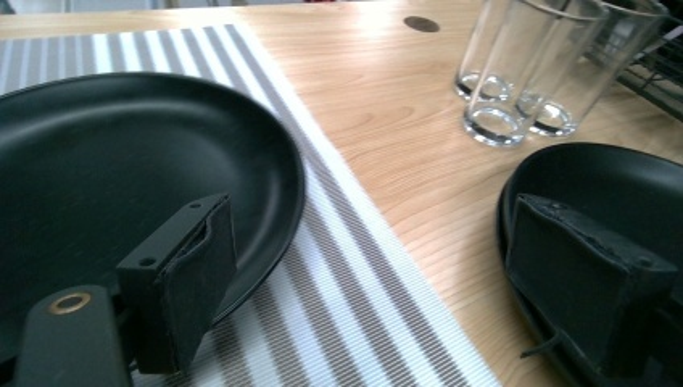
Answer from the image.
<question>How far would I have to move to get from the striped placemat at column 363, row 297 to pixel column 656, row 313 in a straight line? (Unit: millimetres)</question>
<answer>Around 140 mm</answer>
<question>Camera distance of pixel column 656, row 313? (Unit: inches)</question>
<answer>Around 2.4 in</answer>
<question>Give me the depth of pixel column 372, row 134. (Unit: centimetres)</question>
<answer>Around 28.6 cm</answer>
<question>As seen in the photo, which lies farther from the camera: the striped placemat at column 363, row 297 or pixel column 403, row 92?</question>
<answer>Pixel column 403, row 92</answer>
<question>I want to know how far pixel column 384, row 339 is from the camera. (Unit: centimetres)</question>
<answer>Around 17.5 cm</answer>
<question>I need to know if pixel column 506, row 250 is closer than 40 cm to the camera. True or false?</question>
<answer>True</answer>
